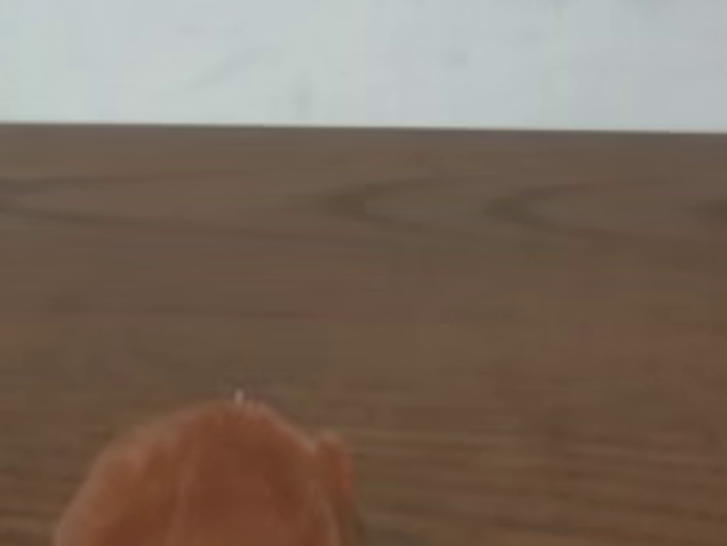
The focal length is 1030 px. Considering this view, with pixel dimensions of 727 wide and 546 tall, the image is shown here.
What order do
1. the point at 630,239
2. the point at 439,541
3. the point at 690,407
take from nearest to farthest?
the point at 439,541
the point at 690,407
the point at 630,239

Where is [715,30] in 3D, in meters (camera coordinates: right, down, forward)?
(0.200, -0.138, 0.584)

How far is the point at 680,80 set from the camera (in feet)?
1.971

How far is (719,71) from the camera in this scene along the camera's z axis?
1.957ft

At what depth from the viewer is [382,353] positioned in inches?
16.73

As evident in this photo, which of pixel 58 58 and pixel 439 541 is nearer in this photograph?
pixel 439 541

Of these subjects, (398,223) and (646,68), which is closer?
(398,223)

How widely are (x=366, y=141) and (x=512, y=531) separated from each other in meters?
0.311

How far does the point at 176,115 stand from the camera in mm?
628

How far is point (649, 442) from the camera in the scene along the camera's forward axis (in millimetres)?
378

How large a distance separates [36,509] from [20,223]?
211 mm

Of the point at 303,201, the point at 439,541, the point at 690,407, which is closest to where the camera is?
the point at 439,541

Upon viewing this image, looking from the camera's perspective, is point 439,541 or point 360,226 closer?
point 439,541

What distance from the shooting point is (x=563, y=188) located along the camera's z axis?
552mm

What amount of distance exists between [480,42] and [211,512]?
420 millimetres

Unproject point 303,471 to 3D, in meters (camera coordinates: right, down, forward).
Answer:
(-0.015, 0.050, 0.258)

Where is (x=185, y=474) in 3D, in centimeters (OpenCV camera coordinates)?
(-4.2, 4.7, 24.1)

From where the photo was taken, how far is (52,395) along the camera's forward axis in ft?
1.322

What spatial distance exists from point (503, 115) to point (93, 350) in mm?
299

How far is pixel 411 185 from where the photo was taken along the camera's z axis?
0.553 m

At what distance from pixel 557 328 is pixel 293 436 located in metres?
0.200

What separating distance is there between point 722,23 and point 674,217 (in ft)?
0.442

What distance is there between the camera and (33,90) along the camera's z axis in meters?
0.624
